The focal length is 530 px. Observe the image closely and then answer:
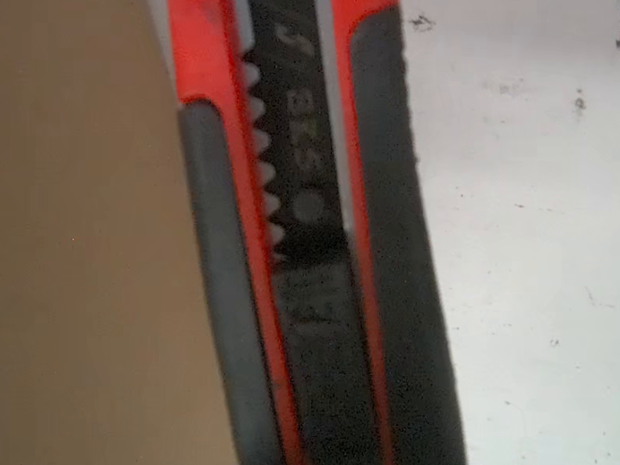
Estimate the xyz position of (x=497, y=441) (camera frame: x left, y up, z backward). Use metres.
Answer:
(-0.092, -0.094, -0.256)

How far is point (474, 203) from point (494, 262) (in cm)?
2.8

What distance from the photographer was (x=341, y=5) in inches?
2.58

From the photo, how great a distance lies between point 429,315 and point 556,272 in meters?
0.202

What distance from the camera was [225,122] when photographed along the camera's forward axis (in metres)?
0.069

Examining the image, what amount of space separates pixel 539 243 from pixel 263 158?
0.211m

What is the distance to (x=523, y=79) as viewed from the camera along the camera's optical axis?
0.242 meters

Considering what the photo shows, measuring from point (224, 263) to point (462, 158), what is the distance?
200mm

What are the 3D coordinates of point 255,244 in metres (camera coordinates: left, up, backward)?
(0.007, -0.001, -0.072)

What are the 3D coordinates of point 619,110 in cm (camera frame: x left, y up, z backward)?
(-14.8, 5.5, -23.5)

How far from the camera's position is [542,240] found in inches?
9.66

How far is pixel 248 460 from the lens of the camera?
0.078 meters

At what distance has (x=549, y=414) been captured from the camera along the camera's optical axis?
25.1cm

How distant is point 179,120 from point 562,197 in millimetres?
221

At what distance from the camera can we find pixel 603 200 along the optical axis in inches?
9.42

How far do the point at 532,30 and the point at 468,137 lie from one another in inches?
2.23

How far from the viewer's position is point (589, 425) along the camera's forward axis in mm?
248

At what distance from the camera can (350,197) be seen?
0.070 m
